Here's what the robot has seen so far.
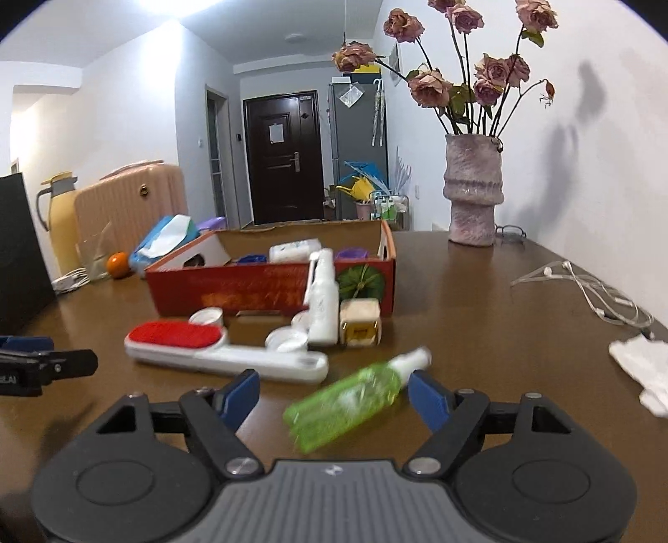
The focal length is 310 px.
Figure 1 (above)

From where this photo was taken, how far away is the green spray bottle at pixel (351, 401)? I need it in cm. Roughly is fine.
Roughly 20 cm.
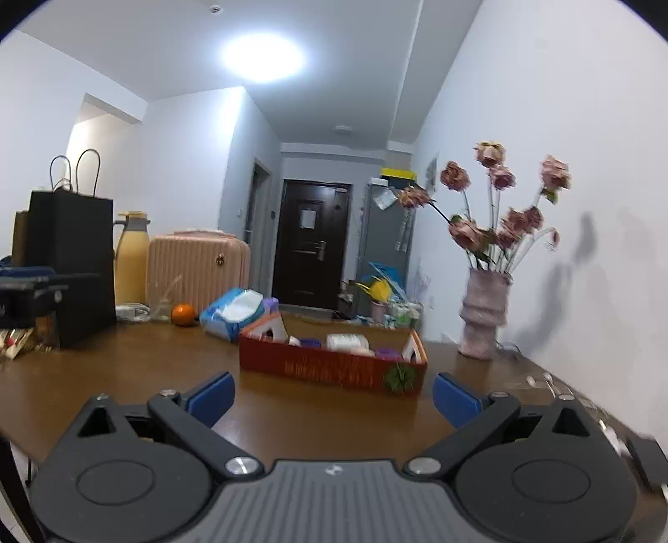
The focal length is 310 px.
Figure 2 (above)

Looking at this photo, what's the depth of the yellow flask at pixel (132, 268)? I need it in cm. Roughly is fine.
Roughly 82 cm.
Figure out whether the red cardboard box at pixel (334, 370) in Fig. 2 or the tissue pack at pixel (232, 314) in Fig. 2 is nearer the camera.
The red cardboard box.
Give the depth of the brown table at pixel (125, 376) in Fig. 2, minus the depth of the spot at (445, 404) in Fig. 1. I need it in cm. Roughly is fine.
33 cm.
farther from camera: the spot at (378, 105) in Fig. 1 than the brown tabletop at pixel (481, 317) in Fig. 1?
Yes.
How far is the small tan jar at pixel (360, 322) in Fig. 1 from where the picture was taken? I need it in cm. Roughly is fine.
Roughly 30 cm.
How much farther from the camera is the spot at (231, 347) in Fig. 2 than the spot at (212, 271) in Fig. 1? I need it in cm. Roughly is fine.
30 cm.
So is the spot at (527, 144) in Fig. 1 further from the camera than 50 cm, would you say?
Yes.
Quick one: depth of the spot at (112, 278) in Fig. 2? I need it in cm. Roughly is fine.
Roughly 66 cm.
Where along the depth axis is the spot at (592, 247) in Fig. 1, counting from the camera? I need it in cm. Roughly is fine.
Roughly 45 cm.
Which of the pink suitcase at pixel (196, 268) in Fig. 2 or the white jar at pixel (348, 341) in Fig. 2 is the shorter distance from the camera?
The white jar.
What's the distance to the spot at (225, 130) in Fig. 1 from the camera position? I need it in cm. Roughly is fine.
Roughly 364 cm.
